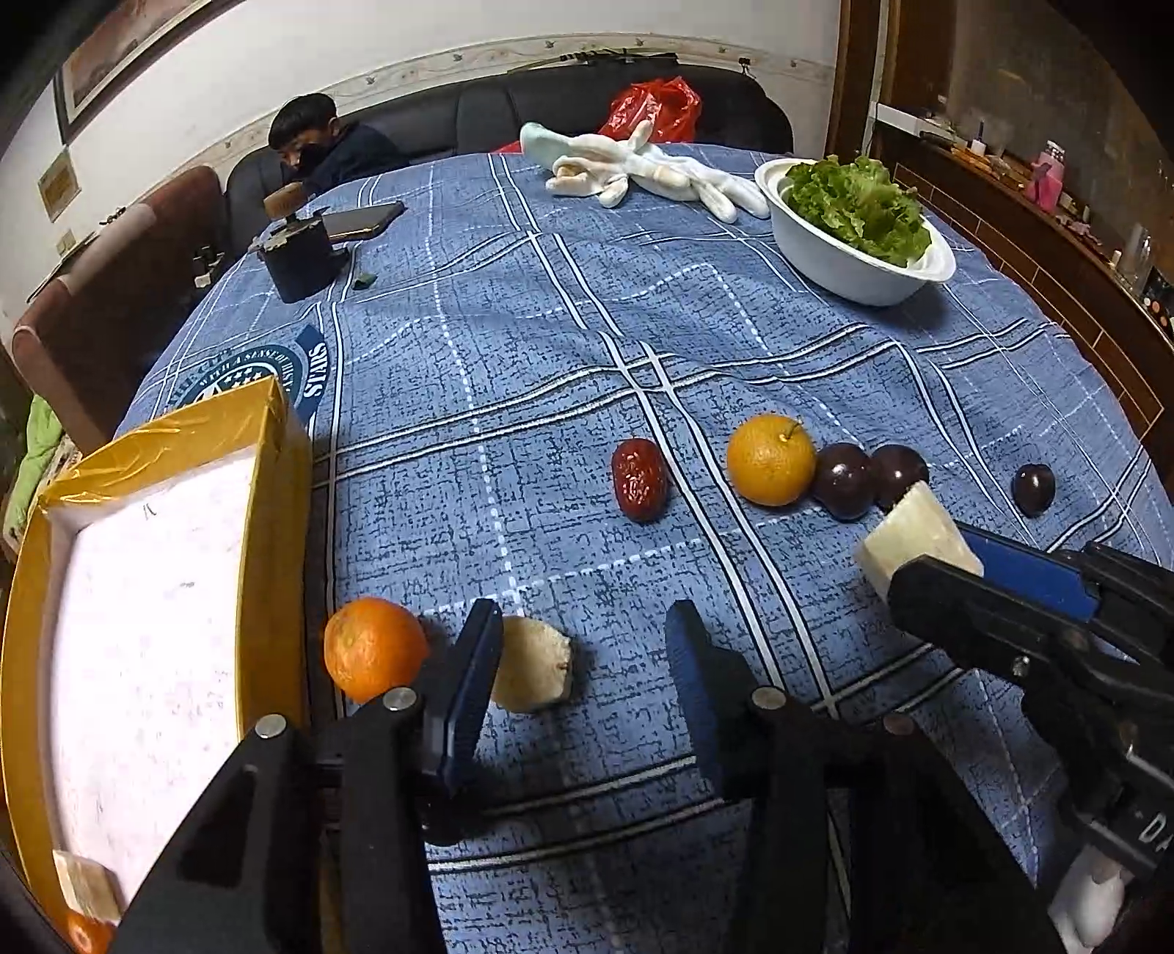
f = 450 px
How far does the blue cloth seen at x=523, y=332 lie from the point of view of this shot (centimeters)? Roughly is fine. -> About 20 centimeters
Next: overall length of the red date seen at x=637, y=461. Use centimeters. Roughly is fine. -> About 3 centimeters
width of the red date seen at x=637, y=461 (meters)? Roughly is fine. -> About 0.02 meters
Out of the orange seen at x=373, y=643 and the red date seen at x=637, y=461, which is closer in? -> The orange
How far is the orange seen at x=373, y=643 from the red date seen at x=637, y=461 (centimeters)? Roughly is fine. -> About 10 centimeters
